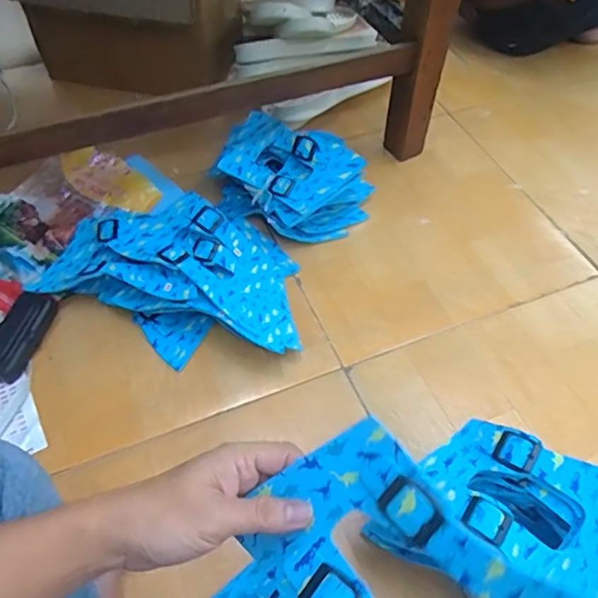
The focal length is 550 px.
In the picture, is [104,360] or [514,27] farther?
[514,27]

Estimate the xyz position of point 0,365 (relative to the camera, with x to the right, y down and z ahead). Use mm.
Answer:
(-341, 75, 631)

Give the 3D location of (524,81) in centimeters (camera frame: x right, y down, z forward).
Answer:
(43.1, -41.6, 106.0)

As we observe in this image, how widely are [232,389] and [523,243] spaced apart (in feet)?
1.528

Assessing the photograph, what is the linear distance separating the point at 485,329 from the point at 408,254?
0.149m

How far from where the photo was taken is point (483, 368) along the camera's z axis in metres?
0.675

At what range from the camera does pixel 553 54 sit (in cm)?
111.8

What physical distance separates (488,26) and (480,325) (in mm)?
661

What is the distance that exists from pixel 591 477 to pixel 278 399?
330mm

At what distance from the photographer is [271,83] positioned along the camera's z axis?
704 mm

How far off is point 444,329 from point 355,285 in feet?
0.422

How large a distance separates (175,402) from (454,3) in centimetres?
61.2

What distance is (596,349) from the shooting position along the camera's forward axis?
2.288 ft

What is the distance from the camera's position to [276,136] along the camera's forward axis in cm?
77.7

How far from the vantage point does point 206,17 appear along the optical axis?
2.973 feet

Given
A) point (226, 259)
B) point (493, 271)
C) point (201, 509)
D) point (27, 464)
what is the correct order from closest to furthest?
point (201, 509)
point (27, 464)
point (226, 259)
point (493, 271)

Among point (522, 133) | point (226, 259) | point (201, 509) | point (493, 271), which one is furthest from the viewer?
point (522, 133)

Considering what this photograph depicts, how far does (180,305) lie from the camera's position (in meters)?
0.646

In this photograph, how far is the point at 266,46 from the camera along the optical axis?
2.917ft

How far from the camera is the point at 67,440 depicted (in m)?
0.598

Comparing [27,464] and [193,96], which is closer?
[27,464]

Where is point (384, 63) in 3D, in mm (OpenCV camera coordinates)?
(119, -326, 765)

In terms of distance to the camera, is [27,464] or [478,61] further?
[478,61]
